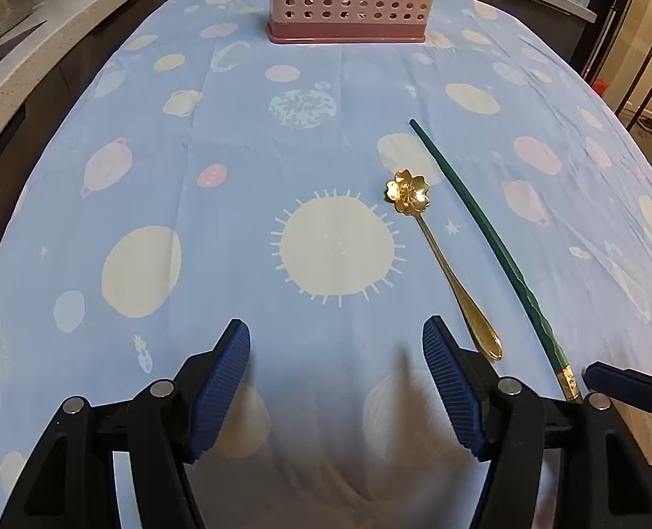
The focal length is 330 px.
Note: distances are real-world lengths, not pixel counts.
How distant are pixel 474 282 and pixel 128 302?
185mm

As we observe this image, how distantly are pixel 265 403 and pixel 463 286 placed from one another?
11.5 centimetres

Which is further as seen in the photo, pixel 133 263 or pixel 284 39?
pixel 284 39

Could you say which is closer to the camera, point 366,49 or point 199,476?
point 199,476

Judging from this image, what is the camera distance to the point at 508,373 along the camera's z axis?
0.144 meters

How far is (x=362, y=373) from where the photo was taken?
14.3cm

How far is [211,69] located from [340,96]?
127 millimetres

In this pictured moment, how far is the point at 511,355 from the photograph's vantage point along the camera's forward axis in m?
0.149

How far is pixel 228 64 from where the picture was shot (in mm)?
257

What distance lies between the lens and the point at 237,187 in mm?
188

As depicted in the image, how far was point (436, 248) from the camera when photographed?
177mm

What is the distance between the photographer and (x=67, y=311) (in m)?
0.142

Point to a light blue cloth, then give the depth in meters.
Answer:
[237,111], 0.222 meters

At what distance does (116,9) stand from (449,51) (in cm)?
54.1

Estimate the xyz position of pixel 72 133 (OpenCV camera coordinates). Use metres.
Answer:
(-0.224, -0.108, 0.209)

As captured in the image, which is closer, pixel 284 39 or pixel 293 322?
pixel 293 322

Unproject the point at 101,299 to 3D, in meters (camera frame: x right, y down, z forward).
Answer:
(-0.121, 0.022, 0.149)

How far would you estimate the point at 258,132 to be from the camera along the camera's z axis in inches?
8.31

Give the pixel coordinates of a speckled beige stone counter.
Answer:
(80,21)
